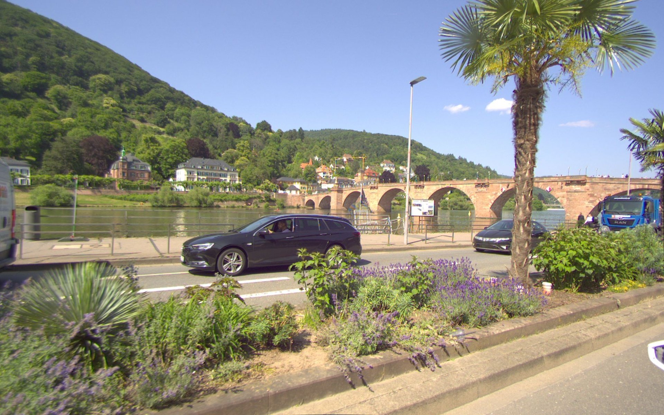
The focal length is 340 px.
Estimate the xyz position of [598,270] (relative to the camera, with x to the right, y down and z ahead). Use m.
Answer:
(4.67, 1.04, 6.03)

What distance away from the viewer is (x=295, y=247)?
4.08m

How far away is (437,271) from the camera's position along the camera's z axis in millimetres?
4876

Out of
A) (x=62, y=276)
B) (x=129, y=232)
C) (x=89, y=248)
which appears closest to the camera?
(x=62, y=276)

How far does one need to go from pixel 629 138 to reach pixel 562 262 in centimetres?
614

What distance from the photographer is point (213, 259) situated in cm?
778

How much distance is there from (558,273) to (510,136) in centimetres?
238

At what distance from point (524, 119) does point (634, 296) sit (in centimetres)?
330

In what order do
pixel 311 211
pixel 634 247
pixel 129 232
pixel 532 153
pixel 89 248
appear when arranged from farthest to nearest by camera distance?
pixel 311 211 → pixel 129 232 → pixel 89 248 → pixel 634 247 → pixel 532 153

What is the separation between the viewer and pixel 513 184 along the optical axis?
16.5ft

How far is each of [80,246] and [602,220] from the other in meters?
28.6

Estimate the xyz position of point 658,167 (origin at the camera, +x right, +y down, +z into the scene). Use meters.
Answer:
(8.66, -1.09, 9.09)

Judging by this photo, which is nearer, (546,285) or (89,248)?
(546,285)

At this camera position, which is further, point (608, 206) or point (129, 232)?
point (608, 206)

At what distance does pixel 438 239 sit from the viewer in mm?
17345

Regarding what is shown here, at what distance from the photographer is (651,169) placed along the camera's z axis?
920 centimetres

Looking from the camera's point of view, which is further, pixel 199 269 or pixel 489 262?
pixel 489 262

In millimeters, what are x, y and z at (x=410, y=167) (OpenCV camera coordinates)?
(3450, -1831, 15429)

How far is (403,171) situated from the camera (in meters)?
15.7

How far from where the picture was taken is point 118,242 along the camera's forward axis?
1126cm

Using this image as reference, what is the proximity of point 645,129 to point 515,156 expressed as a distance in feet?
22.0

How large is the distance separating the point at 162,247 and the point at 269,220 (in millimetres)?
4519

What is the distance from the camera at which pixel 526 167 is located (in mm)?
4978
